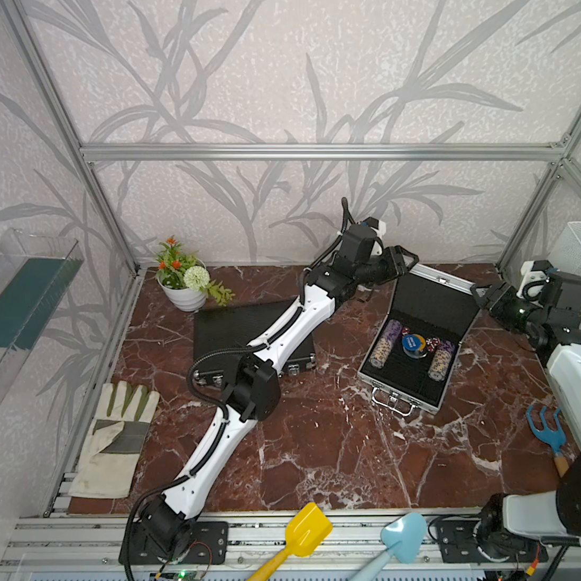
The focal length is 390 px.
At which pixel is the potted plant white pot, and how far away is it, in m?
(184, 278), 0.995 m
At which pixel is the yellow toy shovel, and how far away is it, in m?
(305, 532), 0.762 m
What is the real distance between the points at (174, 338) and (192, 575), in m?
0.55
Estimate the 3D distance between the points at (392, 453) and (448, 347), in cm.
30.8
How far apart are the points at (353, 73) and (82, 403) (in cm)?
102.3
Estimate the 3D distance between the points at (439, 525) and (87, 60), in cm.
119.1
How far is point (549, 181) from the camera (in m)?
1.01
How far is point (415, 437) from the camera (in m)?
0.89
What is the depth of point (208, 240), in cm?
120.4
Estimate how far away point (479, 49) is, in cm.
81.3
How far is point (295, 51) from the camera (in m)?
0.81
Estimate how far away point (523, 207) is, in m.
1.11
